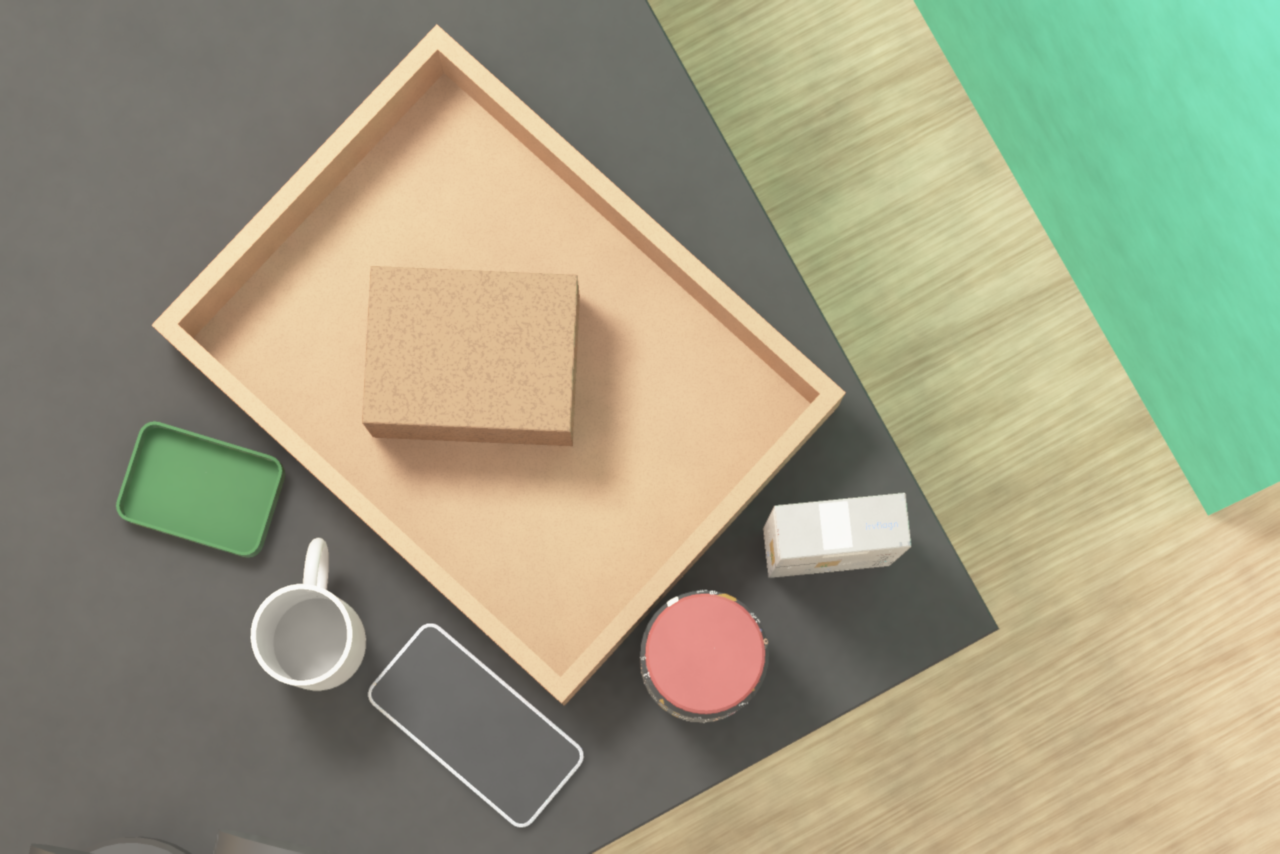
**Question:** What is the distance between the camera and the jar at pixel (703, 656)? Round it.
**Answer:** 2.0 m

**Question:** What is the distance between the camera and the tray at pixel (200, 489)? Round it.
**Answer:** 2.2 m

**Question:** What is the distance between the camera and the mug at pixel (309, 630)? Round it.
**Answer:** 2.1 m

